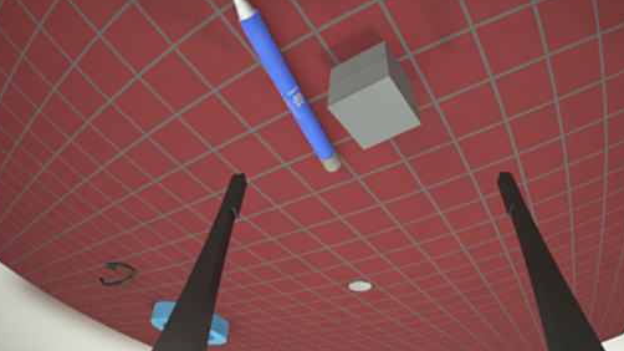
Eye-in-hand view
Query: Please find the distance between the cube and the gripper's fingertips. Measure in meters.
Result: 0.04m
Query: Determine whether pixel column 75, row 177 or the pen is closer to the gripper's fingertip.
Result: the pen
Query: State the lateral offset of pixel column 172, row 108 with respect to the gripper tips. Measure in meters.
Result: 0.11m to the left
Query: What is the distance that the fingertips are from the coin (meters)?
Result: 0.24m
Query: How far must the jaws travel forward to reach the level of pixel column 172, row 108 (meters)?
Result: 0.06m
